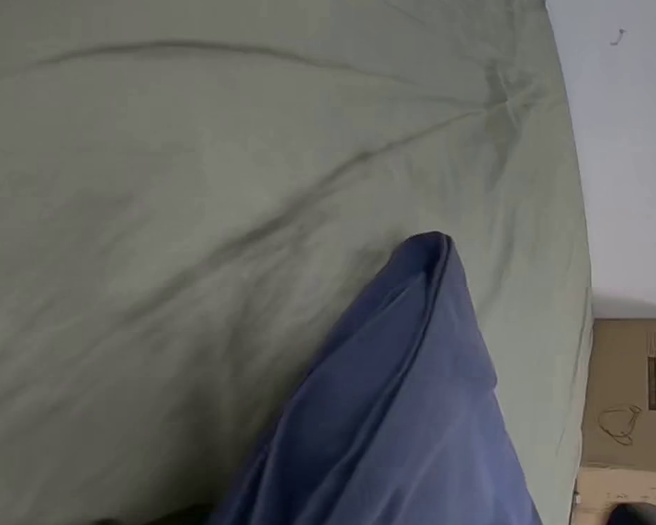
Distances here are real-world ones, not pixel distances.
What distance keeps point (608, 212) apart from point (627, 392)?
0.534 metres

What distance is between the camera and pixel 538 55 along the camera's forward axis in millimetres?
469

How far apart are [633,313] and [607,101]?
0.729 meters

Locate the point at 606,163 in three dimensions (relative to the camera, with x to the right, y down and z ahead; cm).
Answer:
(71.8, -30.0, 88.1)

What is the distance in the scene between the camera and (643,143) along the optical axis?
792 millimetres

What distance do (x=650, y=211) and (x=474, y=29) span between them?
1.008 m

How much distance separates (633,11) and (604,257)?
73.5 cm

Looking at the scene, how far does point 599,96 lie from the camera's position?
800mm

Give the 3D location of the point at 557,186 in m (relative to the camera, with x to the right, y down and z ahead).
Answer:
(0.315, -0.120, 0.498)

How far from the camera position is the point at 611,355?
100.1 cm

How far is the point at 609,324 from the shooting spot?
1.103 meters

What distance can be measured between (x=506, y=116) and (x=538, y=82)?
0.229 m

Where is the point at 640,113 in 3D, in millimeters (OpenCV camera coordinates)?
(741, -419, 758)

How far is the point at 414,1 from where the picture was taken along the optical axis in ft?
0.565

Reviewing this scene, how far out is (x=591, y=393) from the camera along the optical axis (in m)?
0.932

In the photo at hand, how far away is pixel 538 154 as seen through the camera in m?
0.384

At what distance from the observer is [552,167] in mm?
465
